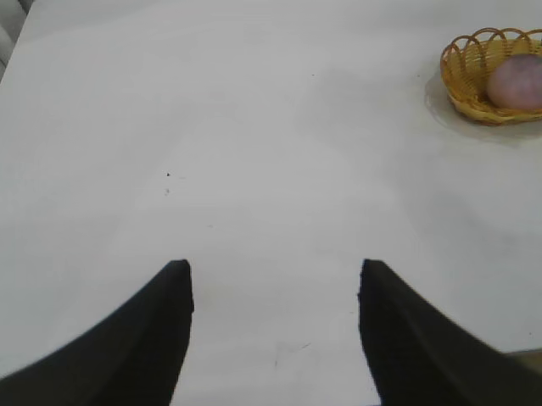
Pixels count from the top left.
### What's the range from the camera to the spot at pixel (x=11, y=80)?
51.3 centimetres

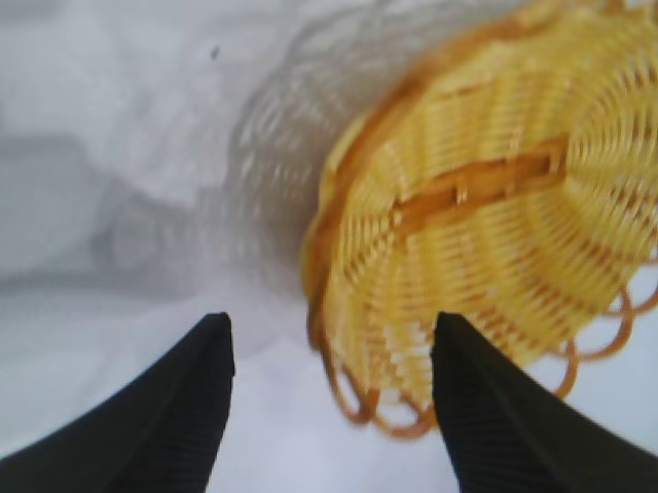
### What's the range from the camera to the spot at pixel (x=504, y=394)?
8.7 centimetres

